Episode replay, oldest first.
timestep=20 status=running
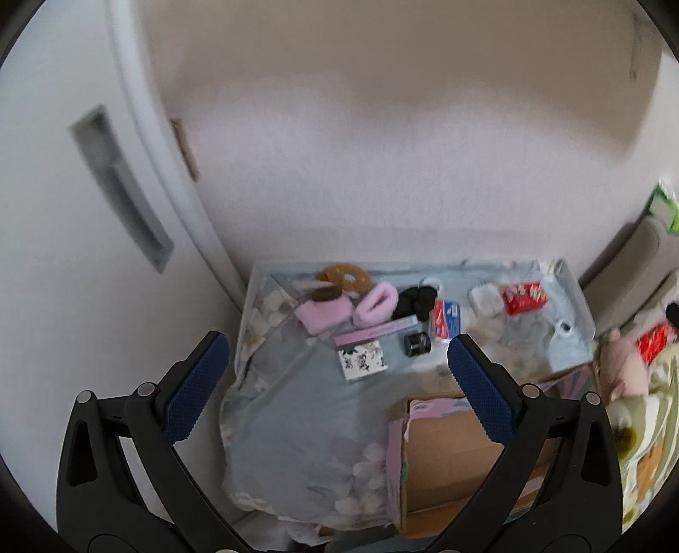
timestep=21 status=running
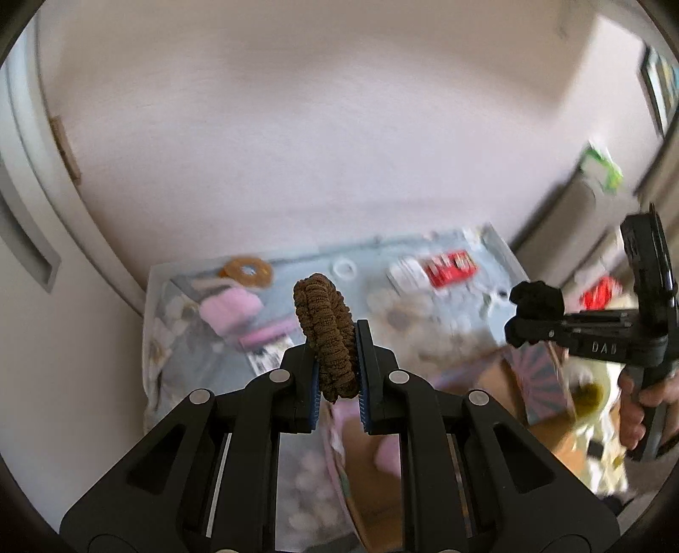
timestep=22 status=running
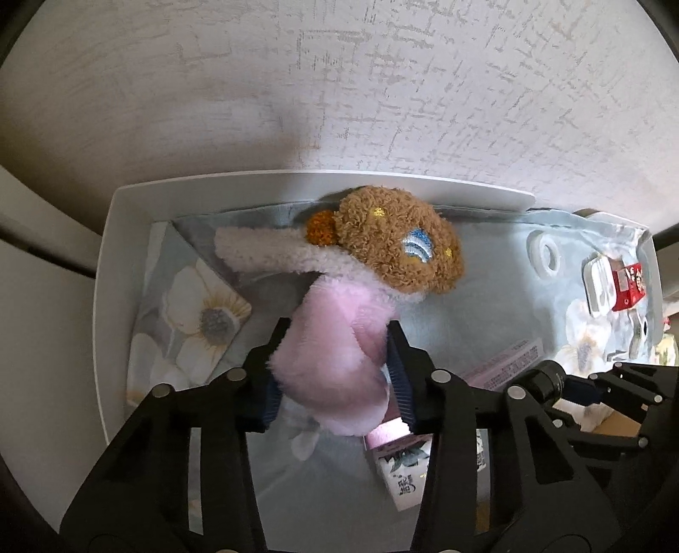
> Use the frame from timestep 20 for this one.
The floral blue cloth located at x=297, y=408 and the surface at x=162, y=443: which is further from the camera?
The floral blue cloth located at x=297, y=408 lies farther out.
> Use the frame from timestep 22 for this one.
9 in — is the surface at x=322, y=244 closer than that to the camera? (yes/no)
yes
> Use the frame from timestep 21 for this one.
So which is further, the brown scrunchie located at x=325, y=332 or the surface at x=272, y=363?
My answer is the surface at x=272, y=363.
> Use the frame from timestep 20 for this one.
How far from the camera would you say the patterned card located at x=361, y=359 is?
I'd estimate 14.6 in.
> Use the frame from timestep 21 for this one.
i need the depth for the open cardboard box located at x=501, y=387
The camera is 14.6 in from the open cardboard box located at x=501, y=387.
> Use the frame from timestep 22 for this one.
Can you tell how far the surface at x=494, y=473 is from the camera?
Estimated at 2.0 in.
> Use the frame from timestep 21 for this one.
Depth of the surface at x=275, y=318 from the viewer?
The camera is 15.5 in from the surface at x=275, y=318.
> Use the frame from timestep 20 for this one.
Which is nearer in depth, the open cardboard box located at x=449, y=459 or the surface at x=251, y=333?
The open cardboard box located at x=449, y=459 is in front.
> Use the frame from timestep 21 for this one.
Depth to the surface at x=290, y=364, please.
The surface at x=290, y=364 sits about 3.5 in away.
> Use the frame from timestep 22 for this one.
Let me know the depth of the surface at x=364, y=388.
Maybe 3.6 in.
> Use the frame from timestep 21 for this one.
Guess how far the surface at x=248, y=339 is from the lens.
It's roughly 14.4 in from the lens.
